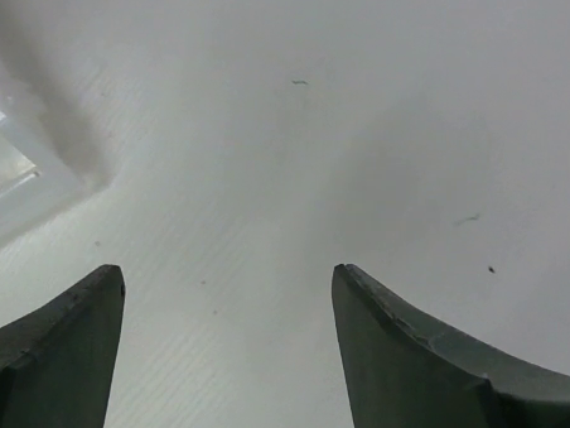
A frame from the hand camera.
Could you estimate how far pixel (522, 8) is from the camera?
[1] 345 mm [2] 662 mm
1

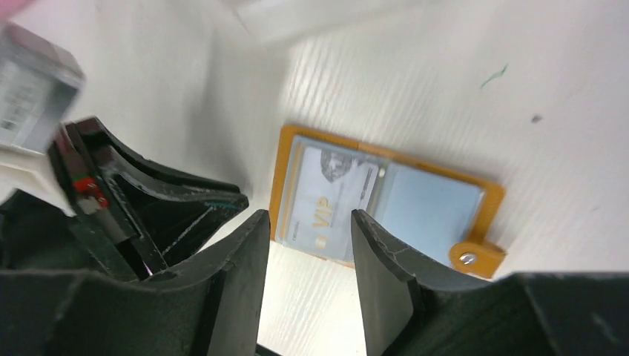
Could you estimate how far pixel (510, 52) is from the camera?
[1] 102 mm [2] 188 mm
2

